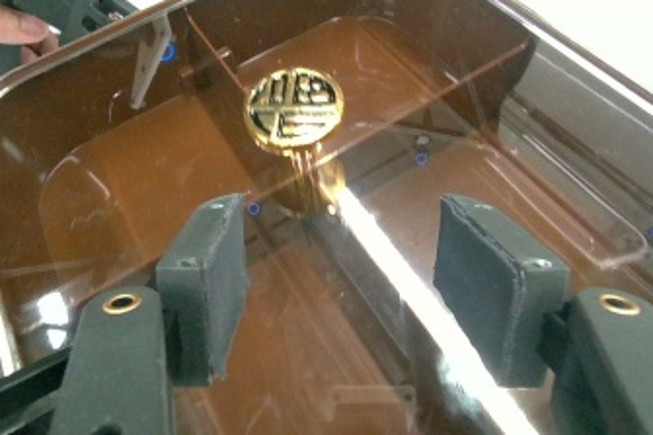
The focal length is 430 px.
Q: If a portrait-mode effect kept the foreground crisp and blurred the background, which of the lid or the gold knob would end up blurrier?
A: The lid.
Q: A rope from the camera is just long enough to reach the lid. Would it reach the gold knob too?
A: Yes.
Q: Which word wrongly describes where the lid is relative to the gold knob, right or left?
A: Right.
Q: To tow the lid further from the centre of the photo, which side of it should the rope be tied to, left or right?
A: Left.
